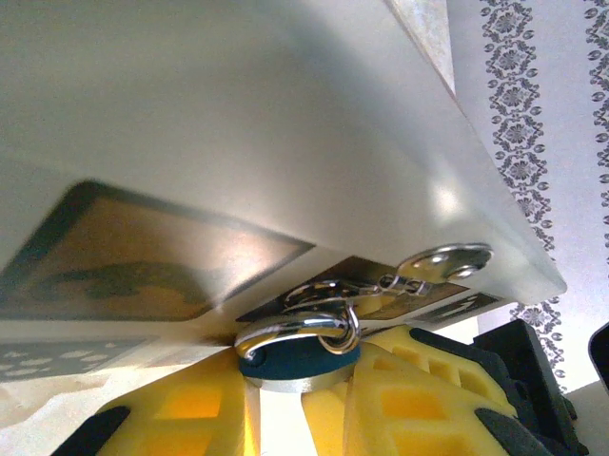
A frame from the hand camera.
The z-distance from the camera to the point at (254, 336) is 0.077 m.
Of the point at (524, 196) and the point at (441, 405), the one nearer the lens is the point at (441, 405).
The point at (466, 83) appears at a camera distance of 0.636 m.
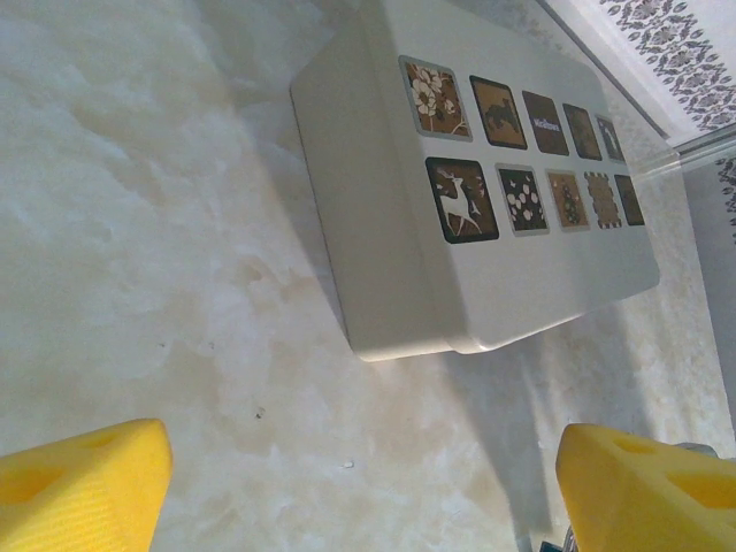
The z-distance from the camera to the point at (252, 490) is 0.199 m.
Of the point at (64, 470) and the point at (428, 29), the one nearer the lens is the point at (64, 470).
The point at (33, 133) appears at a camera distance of 0.178 m.
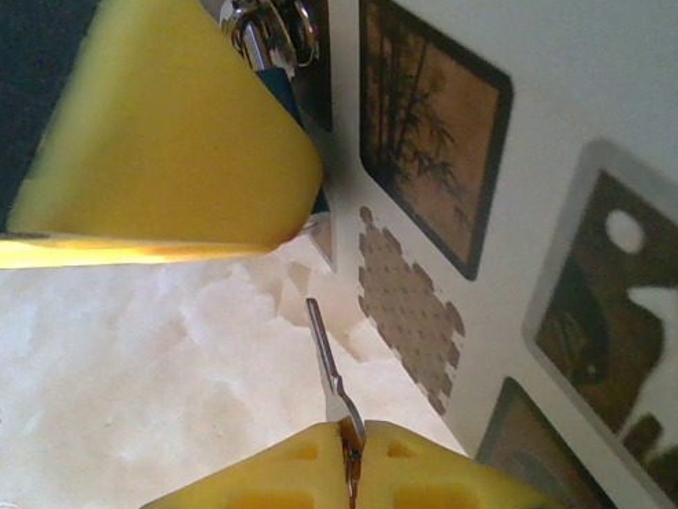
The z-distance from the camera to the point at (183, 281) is 0.203 m.
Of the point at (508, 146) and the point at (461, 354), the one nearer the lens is the point at (508, 146).
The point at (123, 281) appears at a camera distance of 0.211 m.
